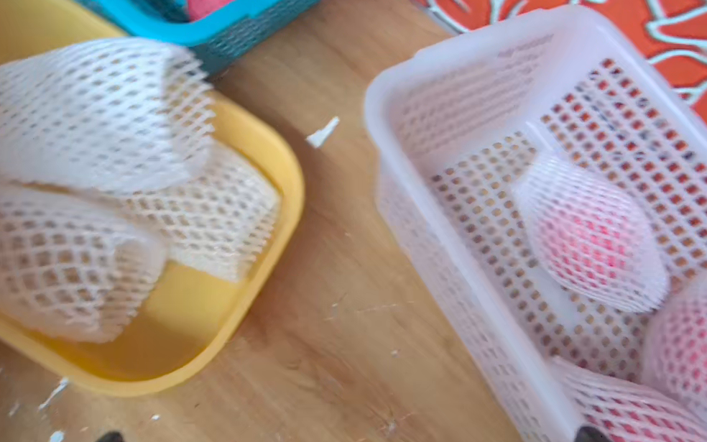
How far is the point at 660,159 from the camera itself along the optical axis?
395 millimetres

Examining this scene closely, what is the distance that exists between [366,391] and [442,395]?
0.181 ft

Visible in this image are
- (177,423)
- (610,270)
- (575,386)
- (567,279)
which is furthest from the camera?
(567,279)

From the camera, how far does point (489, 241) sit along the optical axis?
15.62 inches

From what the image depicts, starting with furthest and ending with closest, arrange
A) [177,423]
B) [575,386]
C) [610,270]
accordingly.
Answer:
[610,270] → [575,386] → [177,423]

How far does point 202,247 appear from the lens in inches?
11.26

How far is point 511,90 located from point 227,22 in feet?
0.806

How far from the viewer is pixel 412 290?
0.365 meters

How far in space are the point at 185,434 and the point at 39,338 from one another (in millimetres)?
95

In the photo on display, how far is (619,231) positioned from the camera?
0.340m

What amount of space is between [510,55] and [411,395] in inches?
9.56

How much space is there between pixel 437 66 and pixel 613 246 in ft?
0.560

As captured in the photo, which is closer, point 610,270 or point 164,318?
point 164,318

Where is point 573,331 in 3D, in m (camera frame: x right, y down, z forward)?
(0.172, 0.079, 0.385)

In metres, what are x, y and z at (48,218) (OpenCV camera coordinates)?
(-0.156, -0.002, 0.247)

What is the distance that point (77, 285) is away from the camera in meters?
0.240

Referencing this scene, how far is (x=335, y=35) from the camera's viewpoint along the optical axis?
446 mm

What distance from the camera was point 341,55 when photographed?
17.26 inches

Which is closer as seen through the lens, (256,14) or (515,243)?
(256,14)

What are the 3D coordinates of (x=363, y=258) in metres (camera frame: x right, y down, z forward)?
(0.007, 0.024, 0.363)

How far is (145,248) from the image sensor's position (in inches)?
10.38

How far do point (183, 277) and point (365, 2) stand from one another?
1.038ft

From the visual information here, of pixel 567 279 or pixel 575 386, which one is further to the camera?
pixel 567 279
